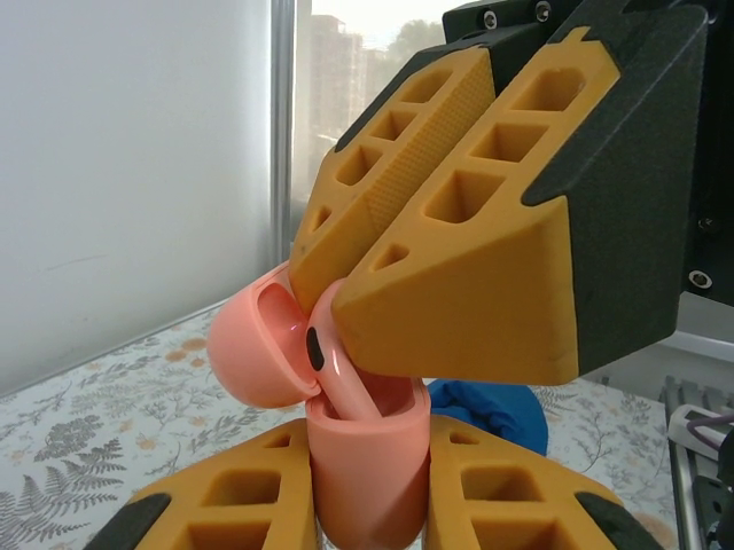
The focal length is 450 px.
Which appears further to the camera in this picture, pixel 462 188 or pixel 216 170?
pixel 216 170

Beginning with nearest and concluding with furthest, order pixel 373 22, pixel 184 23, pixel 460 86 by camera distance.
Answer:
pixel 460 86
pixel 184 23
pixel 373 22

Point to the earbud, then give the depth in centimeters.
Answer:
(334,371), 7.6 centimeters

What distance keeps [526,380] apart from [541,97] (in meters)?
0.048

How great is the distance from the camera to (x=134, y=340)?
69.0 cm

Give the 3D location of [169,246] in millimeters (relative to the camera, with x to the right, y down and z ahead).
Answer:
(-328, -48, 765)

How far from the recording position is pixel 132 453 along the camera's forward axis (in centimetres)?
47.0

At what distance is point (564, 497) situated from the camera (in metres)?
0.065

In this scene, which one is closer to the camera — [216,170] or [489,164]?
[489,164]

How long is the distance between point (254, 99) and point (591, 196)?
880mm

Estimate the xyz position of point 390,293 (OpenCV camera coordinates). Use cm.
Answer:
(0.4, 0.3, 6.9)

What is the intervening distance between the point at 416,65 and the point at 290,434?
0.287ft

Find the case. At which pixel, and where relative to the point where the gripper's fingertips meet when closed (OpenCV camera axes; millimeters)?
(367, 470), offset (-1, -4, -23)

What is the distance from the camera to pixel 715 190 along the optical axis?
0.293 ft

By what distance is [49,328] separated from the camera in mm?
625

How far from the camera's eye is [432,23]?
73.7cm

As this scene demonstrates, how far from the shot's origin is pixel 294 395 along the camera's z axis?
74 mm

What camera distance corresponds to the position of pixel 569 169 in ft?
0.189

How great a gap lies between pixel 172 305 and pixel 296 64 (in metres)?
0.508
